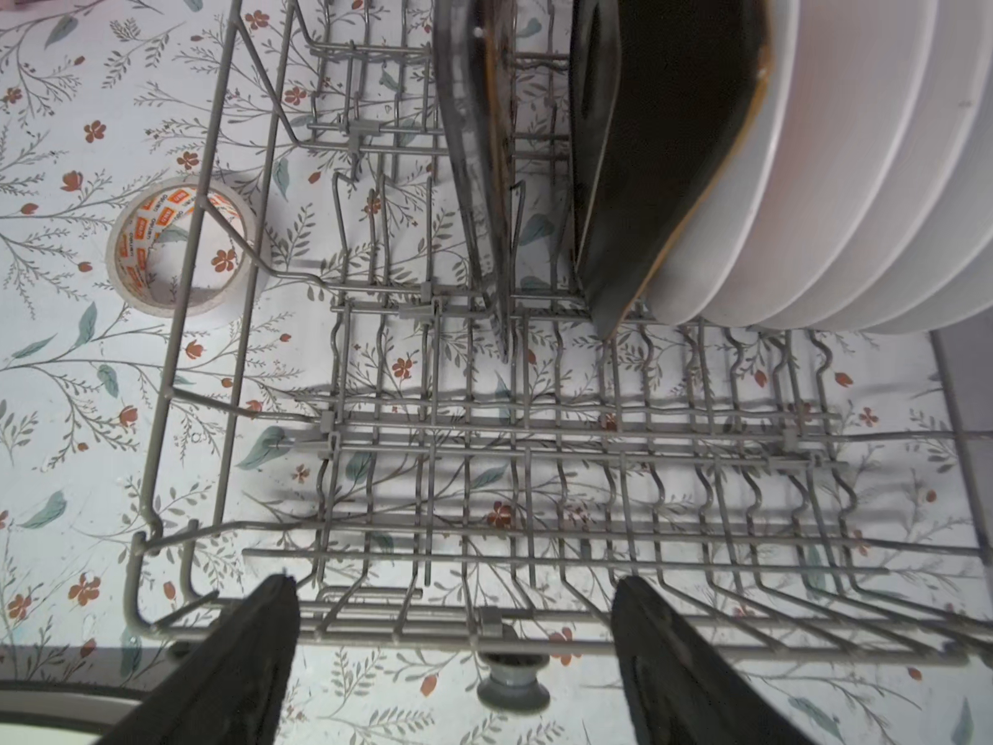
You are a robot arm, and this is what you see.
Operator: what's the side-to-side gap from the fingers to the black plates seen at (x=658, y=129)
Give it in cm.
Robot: Centering the tool tip on the black plates seen at (x=658, y=129) calls for a sideways translation of 5.7 cm right.
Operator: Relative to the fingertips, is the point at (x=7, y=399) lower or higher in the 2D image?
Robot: In the 2D image, the point at (x=7, y=399) appears higher than the fingertips.
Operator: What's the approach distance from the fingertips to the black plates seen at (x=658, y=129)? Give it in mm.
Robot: Depth-wise, along the approach, the black plates seen at (x=658, y=129) lies in front of the fingers by 65 mm.
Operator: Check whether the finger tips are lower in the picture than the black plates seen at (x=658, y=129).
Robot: Yes.
